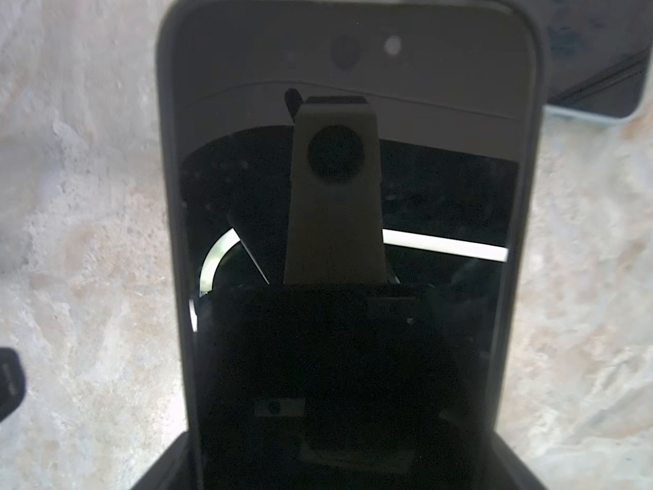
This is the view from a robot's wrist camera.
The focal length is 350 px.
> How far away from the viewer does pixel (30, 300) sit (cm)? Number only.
19.0
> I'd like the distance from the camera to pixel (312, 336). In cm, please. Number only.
7.7
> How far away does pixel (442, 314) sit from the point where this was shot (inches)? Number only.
3.0
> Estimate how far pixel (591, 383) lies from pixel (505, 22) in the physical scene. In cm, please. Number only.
19.9
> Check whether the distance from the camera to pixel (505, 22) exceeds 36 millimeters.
Yes
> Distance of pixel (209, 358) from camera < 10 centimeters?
Yes
